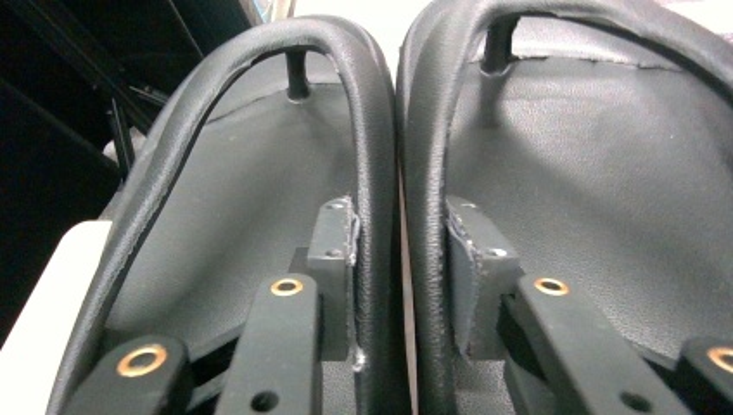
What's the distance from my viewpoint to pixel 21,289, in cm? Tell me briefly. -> Roughly 95.4 cm.
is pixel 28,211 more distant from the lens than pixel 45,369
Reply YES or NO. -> YES.
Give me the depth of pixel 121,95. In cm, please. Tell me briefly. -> About 112.4 cm from the camera.
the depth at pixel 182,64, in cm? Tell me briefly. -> Maybe 108.5 cm.
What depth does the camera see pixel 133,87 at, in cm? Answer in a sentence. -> I'd estimate 114.2 cm.
